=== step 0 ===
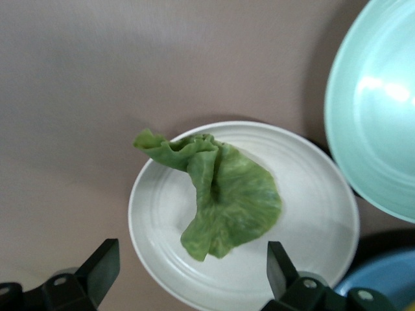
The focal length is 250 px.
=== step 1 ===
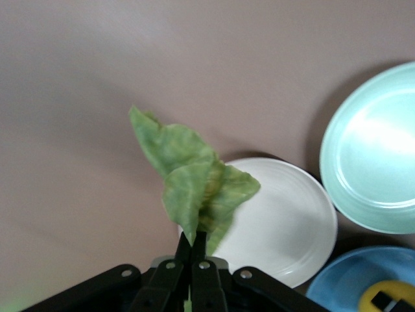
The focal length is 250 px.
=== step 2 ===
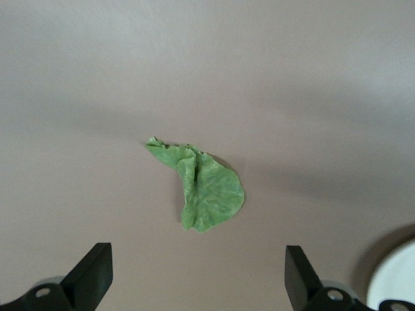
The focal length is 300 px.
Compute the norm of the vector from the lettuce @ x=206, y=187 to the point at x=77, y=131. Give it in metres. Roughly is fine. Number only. 0.19
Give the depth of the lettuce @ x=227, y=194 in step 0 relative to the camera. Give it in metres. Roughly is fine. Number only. 0.22
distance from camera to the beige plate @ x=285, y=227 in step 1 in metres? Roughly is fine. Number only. 0.33
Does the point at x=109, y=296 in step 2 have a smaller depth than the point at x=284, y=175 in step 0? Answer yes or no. no
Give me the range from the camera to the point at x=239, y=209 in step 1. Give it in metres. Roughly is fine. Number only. 0.33
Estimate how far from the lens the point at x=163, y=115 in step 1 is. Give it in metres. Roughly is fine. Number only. 0.32
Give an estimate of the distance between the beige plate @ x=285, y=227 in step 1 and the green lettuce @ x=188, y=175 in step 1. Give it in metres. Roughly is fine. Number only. 0.24
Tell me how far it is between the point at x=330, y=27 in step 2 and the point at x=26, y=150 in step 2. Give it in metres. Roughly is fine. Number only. 0.42
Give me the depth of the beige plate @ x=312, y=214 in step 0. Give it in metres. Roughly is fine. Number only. 0.22
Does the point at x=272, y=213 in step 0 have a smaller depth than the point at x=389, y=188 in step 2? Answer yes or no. yes
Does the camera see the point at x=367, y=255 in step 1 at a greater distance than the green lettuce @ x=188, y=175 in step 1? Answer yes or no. yes
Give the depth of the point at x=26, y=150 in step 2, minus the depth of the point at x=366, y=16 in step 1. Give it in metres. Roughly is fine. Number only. 0.14
